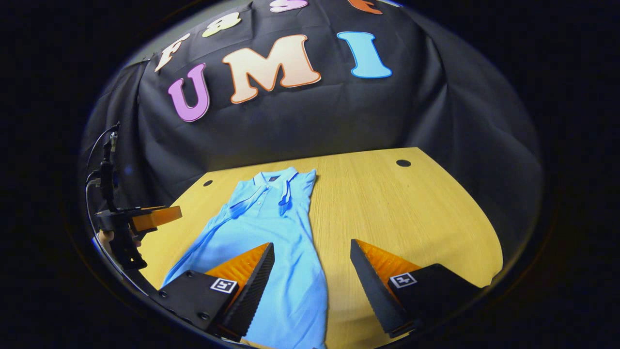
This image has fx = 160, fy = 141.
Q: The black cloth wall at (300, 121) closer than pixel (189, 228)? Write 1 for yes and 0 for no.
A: 0
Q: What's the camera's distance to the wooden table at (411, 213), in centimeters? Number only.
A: 28.2
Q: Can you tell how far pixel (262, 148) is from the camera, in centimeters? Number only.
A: 63.6
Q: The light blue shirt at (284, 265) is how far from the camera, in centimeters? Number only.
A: 24.2
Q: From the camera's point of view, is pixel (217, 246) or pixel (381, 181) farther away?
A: pixel (381, 181)
